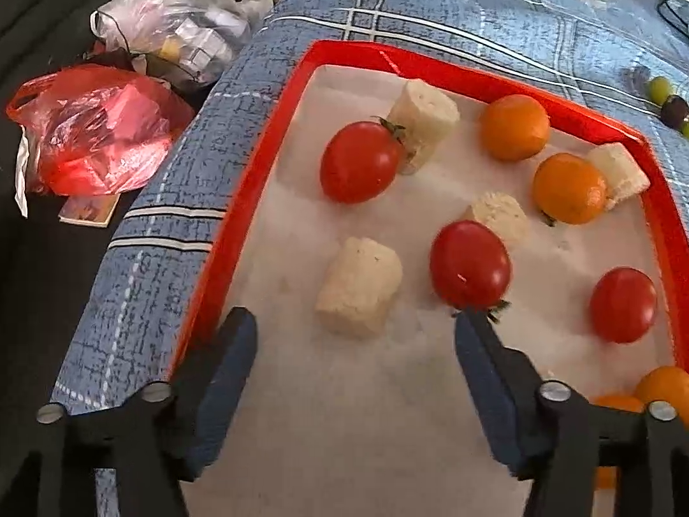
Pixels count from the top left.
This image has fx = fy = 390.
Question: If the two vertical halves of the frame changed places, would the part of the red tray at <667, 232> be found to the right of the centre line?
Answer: No.

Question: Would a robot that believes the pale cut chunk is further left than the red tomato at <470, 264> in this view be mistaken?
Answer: No.

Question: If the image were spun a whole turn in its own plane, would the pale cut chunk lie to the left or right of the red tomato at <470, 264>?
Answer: Left.

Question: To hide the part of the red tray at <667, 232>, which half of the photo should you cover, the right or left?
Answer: Right.

